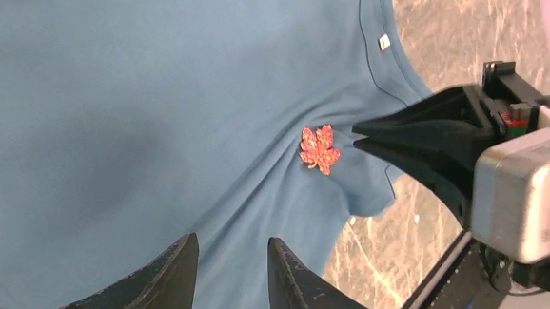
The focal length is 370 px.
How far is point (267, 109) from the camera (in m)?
0.304
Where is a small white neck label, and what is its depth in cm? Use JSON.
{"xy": [383, 41], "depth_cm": 37.3}
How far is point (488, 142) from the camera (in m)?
0.178
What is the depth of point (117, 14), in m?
0.236
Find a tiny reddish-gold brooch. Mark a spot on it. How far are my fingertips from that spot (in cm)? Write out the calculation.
Where the fingertips would meet: pixel (231, 244), depth ≈ 14.9 cm
Tiny reddish-gold brooch: pixel (318, 154), depth ≈ 32.6 cm
Forward = object depth - fingertip depth = 32.6 - 14.9 = 17.7 cm
Right of the fingertips ≈ 6.9 cm
Down from the fingertips ≈ -5.8 cm
Straight-line distance = sqrt(forward^2 + right^2 + down^2) = sqrt(17.7^2 + 6.9^2 + (-5.8)^2) = 19.9 cm
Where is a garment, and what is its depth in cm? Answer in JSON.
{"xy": [127, 107], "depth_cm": 24.4}
